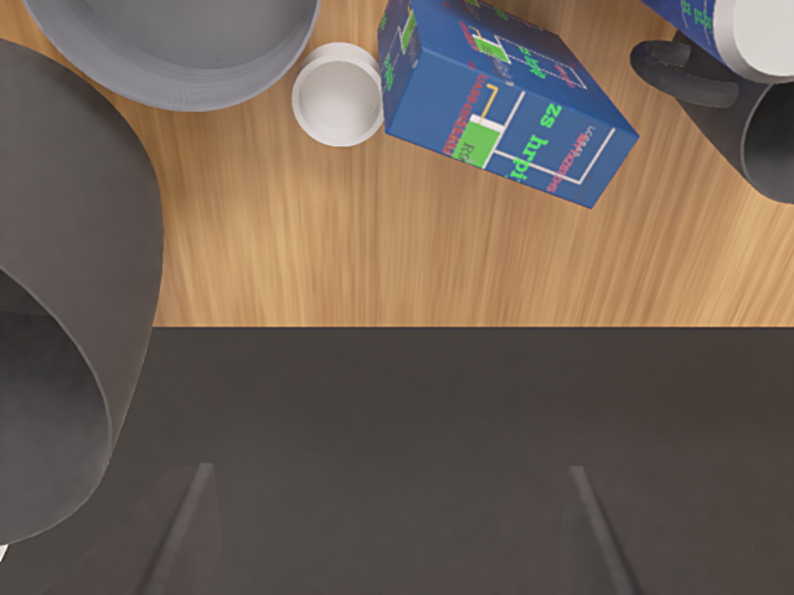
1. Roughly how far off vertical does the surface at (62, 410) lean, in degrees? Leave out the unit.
4
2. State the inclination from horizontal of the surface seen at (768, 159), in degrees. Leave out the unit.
89
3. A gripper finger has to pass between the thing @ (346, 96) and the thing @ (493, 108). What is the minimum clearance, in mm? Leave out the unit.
11
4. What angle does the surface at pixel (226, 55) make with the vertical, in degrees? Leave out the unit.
90
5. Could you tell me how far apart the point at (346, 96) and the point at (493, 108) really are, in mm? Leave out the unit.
134
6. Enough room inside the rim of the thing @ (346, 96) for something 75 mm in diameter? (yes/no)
No
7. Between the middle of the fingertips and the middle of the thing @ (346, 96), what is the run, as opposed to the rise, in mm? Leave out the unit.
31
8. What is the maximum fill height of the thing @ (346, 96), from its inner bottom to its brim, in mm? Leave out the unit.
14
